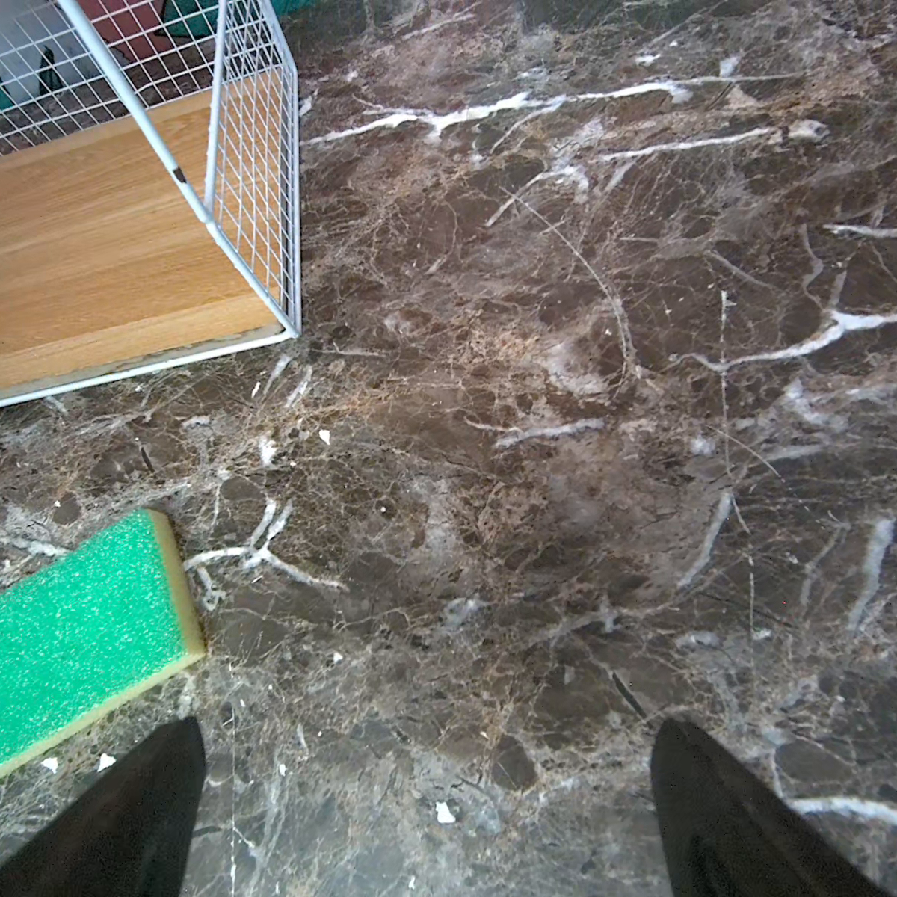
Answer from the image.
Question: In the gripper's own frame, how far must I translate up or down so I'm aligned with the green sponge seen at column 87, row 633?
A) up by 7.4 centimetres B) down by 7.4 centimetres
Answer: B) down by 7.4 centimetres

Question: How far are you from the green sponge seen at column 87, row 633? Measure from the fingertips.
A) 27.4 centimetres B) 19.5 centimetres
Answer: B) 19.5 centimetres

